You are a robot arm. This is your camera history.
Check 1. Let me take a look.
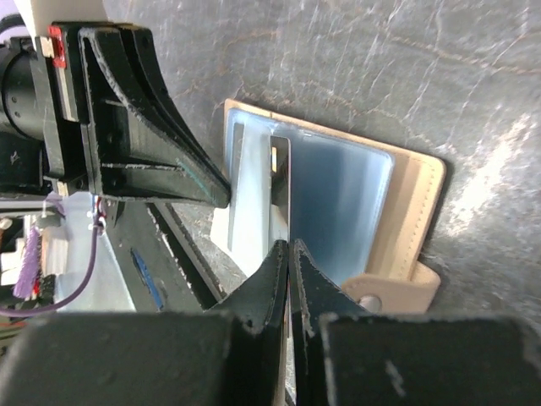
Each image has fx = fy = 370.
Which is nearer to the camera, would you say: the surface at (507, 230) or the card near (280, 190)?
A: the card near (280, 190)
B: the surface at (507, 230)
B

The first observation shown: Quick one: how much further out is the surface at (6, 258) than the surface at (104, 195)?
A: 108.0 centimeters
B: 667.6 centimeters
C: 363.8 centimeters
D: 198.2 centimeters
A

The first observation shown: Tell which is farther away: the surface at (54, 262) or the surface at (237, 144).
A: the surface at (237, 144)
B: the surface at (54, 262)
B

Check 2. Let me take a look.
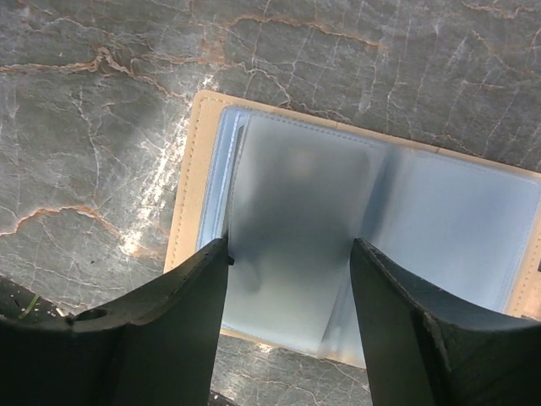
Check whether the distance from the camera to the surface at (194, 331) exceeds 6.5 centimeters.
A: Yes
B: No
A

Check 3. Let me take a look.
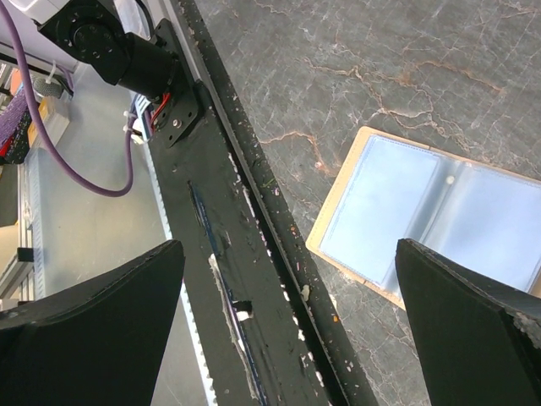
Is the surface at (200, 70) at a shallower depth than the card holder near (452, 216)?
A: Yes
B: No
B

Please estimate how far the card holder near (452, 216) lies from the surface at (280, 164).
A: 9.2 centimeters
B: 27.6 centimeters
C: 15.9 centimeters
C

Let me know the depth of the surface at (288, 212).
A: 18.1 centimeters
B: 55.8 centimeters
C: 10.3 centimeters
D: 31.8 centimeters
D

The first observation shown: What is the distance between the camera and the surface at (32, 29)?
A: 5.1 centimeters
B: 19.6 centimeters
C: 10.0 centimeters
B

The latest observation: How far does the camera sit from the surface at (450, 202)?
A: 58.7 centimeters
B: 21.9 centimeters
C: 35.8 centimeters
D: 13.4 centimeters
B

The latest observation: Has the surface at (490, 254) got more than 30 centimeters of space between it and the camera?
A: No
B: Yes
A

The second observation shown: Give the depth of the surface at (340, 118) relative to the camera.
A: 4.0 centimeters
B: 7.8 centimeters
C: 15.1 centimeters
C

